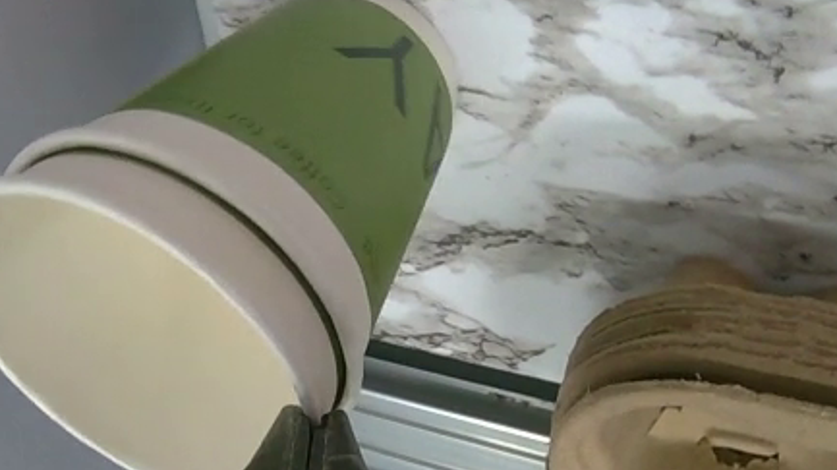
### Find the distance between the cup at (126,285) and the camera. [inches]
6.8 in

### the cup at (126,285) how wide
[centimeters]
7.2 cm

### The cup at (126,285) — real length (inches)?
5.1 in

